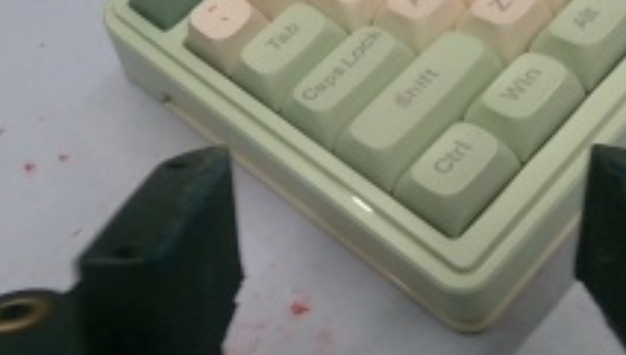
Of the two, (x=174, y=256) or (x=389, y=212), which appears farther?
(x=389, y=212)

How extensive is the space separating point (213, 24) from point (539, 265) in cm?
10.1

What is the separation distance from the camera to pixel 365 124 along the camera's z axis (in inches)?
5.61

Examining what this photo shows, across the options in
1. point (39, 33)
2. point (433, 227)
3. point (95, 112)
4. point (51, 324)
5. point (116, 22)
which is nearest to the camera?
point (51, 324)

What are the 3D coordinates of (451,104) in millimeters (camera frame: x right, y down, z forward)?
(31, -16, 142)

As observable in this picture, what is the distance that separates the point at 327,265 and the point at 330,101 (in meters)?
0.042

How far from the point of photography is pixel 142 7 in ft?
0.613

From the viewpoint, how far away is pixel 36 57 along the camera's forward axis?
0.246 m

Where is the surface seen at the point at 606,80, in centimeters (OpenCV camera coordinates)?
(6.6, -2.2, 13.9)

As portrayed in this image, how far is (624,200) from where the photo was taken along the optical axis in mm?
89

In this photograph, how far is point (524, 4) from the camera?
148 millimetres

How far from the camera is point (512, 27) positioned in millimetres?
146

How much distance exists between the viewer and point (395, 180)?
140mm

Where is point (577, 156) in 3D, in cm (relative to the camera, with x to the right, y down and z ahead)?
(5.7, -0.5, 13.4)

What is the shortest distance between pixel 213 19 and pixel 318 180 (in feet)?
0.177

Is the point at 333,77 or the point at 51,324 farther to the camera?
the point at 333,77

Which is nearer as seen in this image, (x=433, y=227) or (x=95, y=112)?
(x=433, y=227)

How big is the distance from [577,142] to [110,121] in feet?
0.481

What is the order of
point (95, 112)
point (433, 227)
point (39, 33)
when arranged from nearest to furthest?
point (433, 227), point (95, 112), point (39, 33)

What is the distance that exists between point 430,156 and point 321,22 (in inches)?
1.94

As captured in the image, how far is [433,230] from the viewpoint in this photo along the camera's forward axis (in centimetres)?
13.2

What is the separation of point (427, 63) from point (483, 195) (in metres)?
0.035

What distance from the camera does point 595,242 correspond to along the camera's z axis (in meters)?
0.097
